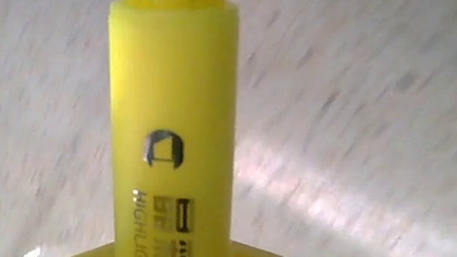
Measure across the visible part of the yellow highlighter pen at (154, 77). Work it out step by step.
True size ≈ 1.5 cm
Edges: (110, 77), (234, 77)
Size in pixels = 234 - 110 = 124 px
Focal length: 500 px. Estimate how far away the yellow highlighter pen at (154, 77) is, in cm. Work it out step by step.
Distance = focal length · true size / size in pixels = 500 · 1.5 / 124 = 6.0 cm
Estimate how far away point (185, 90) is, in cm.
5.7
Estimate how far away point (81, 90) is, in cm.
23.6
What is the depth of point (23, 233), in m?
0.288
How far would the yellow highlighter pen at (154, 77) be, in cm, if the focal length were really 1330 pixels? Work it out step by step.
Distance = focal length · true size / size in pixels = 1330 · 1.5 / 124 = 16.1 cm
